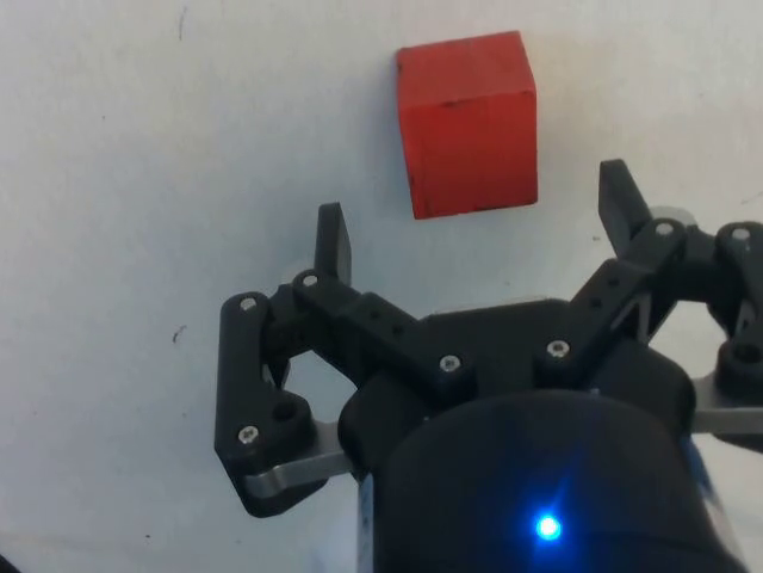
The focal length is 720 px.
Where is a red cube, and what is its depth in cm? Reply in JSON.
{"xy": [467, 108], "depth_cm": 25.6}
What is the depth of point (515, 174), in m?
0.273
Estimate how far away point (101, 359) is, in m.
0.411
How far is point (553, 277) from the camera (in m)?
0.370
